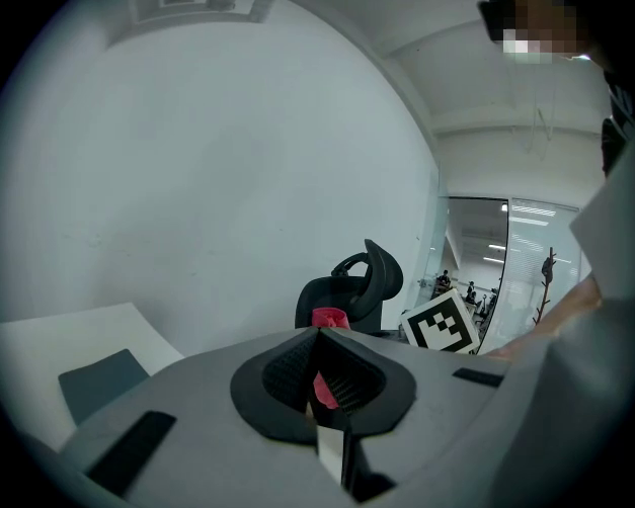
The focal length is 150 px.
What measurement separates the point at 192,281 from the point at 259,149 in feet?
1.587

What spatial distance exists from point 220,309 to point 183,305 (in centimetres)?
11.9

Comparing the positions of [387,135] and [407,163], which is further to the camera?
[407,163]

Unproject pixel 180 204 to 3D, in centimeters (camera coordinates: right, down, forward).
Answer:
(-39.2, -14.0, 34.0)

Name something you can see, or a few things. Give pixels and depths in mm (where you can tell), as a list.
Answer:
- cloth (330, 319): 217 mm
- chair (356, 287)

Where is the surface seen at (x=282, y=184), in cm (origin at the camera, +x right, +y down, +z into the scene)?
(-12.8, -25.1, 51.5)

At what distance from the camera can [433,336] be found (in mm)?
118

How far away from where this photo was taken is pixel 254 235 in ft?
1.606

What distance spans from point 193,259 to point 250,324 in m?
0.302

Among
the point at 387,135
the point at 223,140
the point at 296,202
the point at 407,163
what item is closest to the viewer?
the point at 223,140

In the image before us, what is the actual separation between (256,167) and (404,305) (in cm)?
164.4

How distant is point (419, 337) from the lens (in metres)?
0.125

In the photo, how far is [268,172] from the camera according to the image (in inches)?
18.85

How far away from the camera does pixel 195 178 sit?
350 mm

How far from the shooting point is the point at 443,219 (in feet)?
5.702

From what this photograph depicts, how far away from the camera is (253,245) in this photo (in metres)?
0.492

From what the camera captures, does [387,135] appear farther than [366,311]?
Yes

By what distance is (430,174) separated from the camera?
4.646 feet
